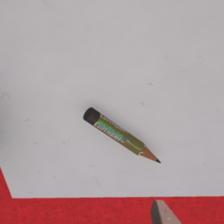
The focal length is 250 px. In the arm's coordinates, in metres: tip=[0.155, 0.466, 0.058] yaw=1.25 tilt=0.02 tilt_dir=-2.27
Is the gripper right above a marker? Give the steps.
Marker: at (117, 134)
Spot straight below the gripper: (85, 85)
Gap right in the picture ≈ 0.034 m
Gap up in the picture ≈ -0.049 m
Picture right, in the arm's axes = (cos(yaw), sin(yaw)) = (cos(1.25), sin(1.25)) = (0.315, 0.949)
Picture up, in the arm's axes = (-sin(yaw), cos(yaw)) = (-0.949, 0.315)
Move = gap right · picture right + gap up · picture up = 0.034 · (0.315, 0.949) + (-0.049) · (-0.949, 0.315) = (0.057, 0.017) m
Target = tip + move = (0.155, 0.466) + (0.057, 0.017) = (0.212, 0.483) m
Length of the move = √(0.057² + 0.017²) = 0.059 m
Lined up (within 0.02 m)? 0.059 ≥ 0.02, so no
